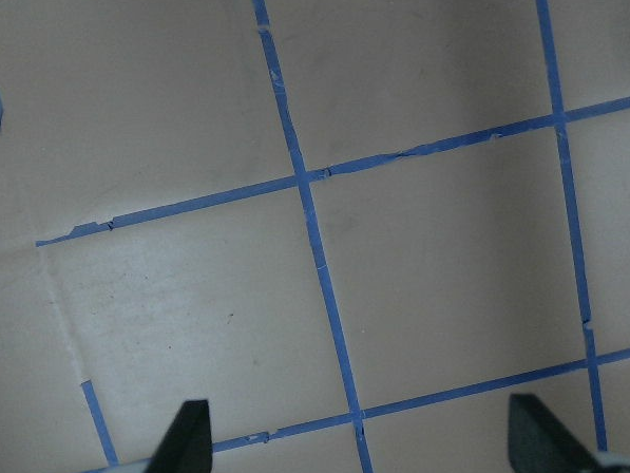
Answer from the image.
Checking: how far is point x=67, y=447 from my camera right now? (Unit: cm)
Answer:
49.1 cm
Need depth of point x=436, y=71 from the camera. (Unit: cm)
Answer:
43.0 cm
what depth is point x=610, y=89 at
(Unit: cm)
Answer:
43.4 cm
